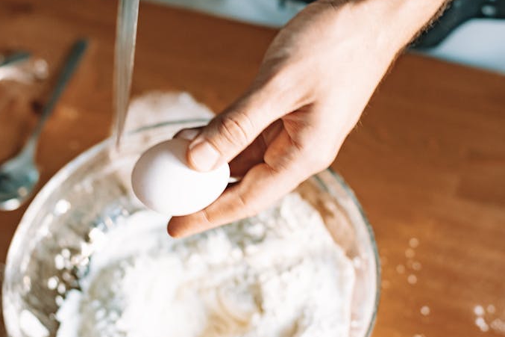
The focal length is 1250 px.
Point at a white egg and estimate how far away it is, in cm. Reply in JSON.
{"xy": [175, 180], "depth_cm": 70.8}
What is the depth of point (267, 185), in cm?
69.9
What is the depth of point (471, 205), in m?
0.824
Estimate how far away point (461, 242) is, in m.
0.806
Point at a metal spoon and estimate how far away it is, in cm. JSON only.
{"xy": [24, 163], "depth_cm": 85.0}
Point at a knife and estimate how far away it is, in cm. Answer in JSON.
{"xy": [128, 16], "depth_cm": 71.9}
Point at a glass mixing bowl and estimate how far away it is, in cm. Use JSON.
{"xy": [69, 254], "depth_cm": 79.3}
